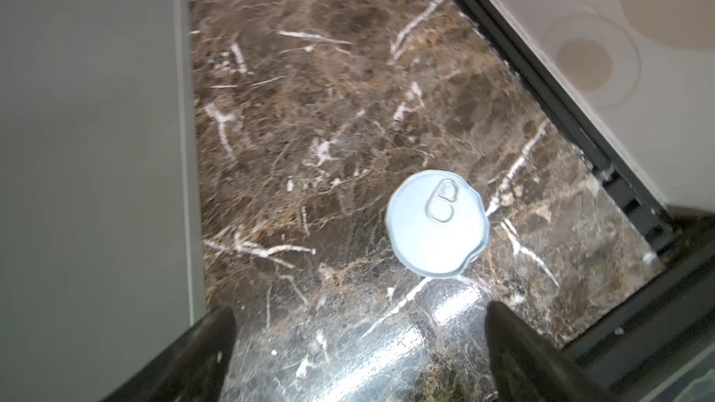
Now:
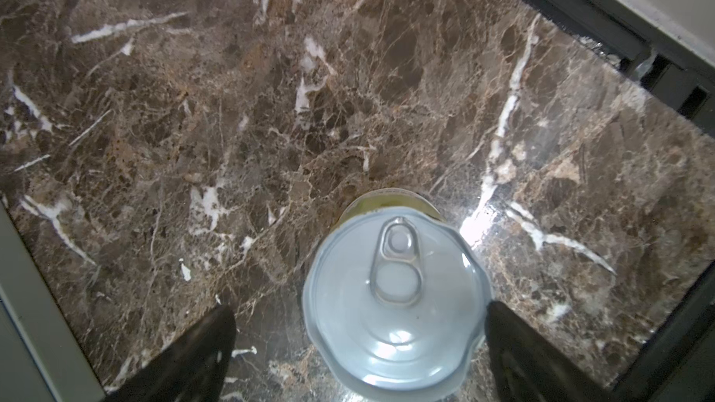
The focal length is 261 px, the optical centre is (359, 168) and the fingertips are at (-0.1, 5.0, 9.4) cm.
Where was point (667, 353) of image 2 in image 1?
[580, 355]
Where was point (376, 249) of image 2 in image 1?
[434, 191]
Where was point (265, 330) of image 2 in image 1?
[326, 241]
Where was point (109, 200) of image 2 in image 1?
[260, 124]
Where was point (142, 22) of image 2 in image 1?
[323, 38]
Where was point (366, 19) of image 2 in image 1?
[451, 85]
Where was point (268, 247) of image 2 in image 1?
[348, 189]
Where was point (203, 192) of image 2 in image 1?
[320, 142]
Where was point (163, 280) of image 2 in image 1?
[273, 185]
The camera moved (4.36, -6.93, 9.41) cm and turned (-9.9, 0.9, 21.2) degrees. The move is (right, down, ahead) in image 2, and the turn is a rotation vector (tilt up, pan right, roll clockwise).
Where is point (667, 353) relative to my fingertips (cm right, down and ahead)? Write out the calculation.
In image 1: (580, 355)
Lens distortion: small
With the camera's turn undone = (580, 355) rotated by (9.9, -0.9, -21.2) degrees = (597, 213)
Shift in y = 213 - 353 = -140 px
Pixels from centre = 213 - 168 = 45 px
Depth = (focal length × move down - pixels from centre × move ahead) / shift = (261 × (-6.93) - 45 × 9.41) / (-140) = (-1808.73 - 423.45) / (-140) = -2232.18 / (-140) = 15.9 cm
Right of the camera ≈ 18.9 cm
Down from the camera ≈ 10.6 cm
Offset = (right, down, depth) - fingertips = (18.9, 10.6, 15.9) - (-0.1, 5.0, 9.4) = (19.0, 5.6, 6.5) cm
If I closed now, would that point be between the fingertips? no
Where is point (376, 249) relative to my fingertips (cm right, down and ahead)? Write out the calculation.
In image 1: (434, 191)
Lens distortion: small
With the camera's turn undone = (434, 191) rotated by (9.9, -0.9, -21.2) degrees = (425, 119)
Shift in y = 119 - 249 = -130 px
Pixels from centre = 119 - 168 = -49 px
Depth = (focal length × move down - pixels from centre × move ahead) / shift = (261 × (-6.93) - (-49) × 9.41) / (-130) = (-1808.73 - (-461.09)) / (-130) = -1347.64 / (-130) = 10.4 cm
Right of the camera ≈ 0.7 cm
Down from the camera ≈ 3.0 cm
Offset = (right, down, depth) - fingertips = (0.7, 3.0, 10.4) - (-0.1, 5.0, 9.4) = (0.8, -2.0, 1.0) cm
If I closed now, would that point be between the fingertips? no
